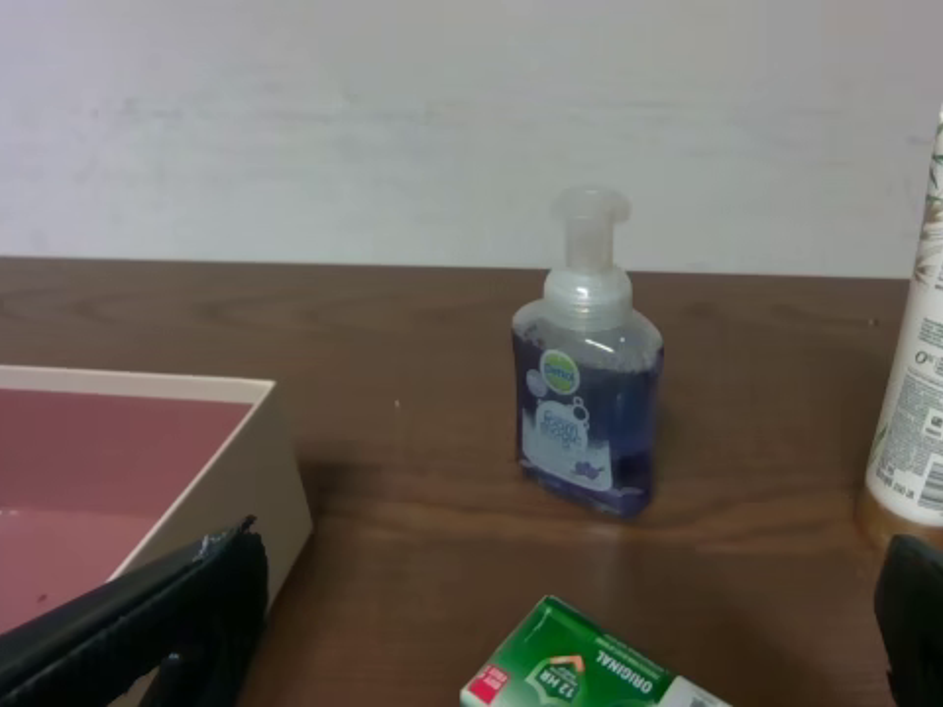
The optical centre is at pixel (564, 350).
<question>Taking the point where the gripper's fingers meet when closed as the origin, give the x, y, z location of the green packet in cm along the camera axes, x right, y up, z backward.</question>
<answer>-0.2, -8.2, -13.9</answer>
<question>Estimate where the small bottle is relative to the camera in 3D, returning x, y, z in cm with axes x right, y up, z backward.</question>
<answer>0.9, 0.5, -29.4</answer>
